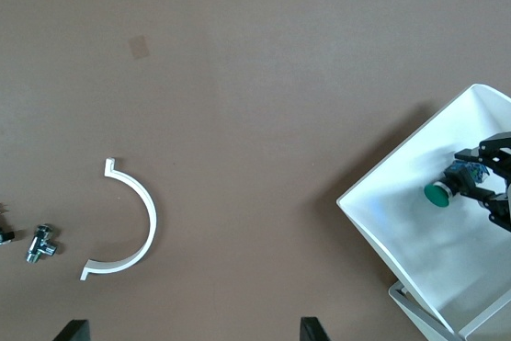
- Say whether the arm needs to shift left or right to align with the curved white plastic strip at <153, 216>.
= left
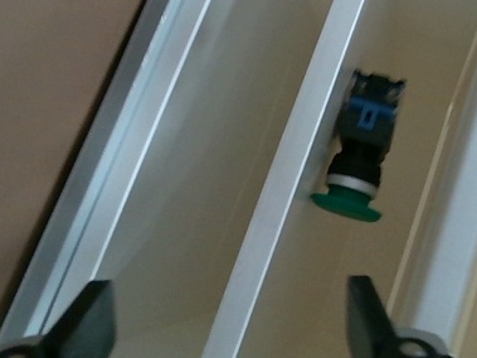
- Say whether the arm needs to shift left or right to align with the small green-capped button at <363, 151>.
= right
